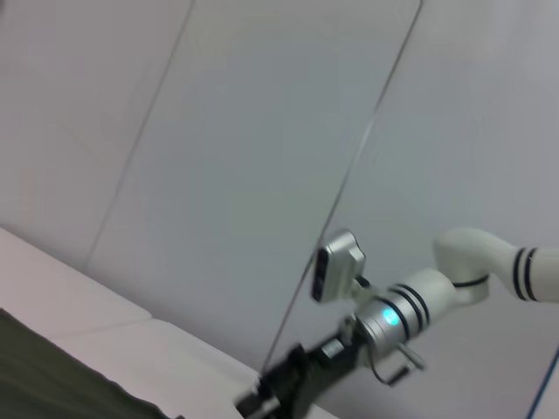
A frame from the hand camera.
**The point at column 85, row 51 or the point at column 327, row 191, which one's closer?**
The point at column 327, row 191 is closer.

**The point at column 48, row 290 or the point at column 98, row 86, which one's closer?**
The point at column 48, row 290 is closer.

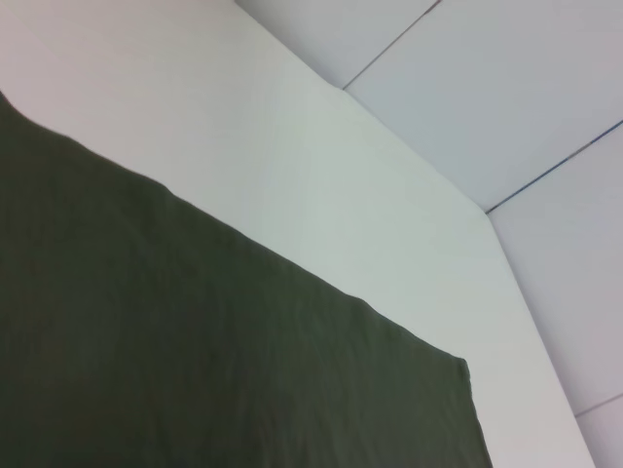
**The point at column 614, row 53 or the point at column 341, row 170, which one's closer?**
The point at column 341, row 170 is closer.

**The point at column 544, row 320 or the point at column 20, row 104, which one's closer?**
The point at column 20, row 104 is closer.

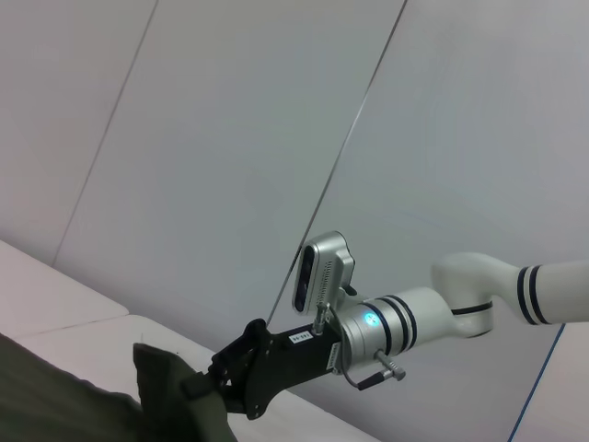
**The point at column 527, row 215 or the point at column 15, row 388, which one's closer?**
The point at column 15, row 388 is closer.

